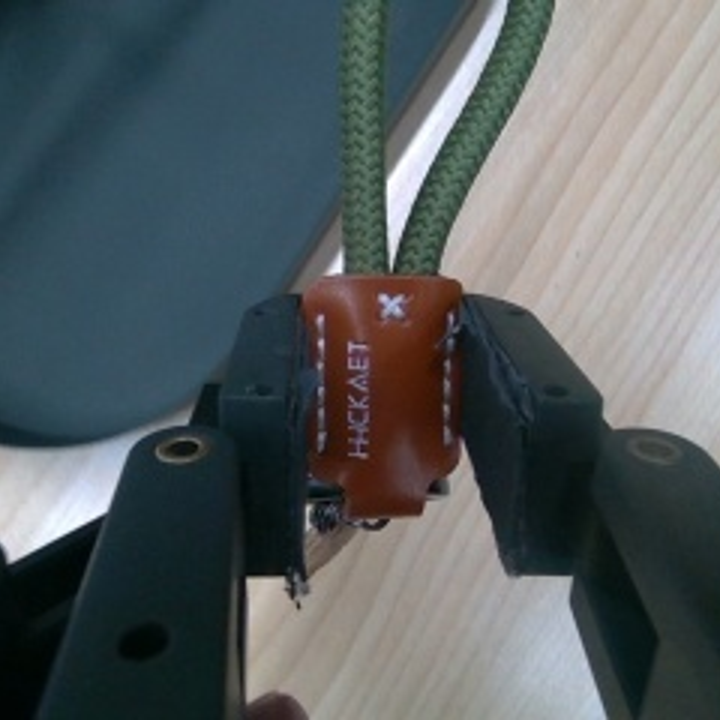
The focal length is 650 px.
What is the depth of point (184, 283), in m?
0.233
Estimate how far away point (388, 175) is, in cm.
23.3
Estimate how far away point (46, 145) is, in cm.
23.5
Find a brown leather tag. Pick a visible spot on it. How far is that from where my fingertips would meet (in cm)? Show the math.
Where the fingertips would meet: at (371, 332), depth ≈ 10.8 cm
Brown leather tag: at (379, 319), depth ≈ 9.6 cm
Forward = object depth - fingertip depth = 9.6 - 10.8 = -1.2 cm
Right of the fingertips ≈ 0.1 cm
Down from the fingertips ≈ -0.1 cm
Distance = √(forward² + right² + down²) = √((-1.2)² + 0.1² + (-0.1)²) = 1.2 cm
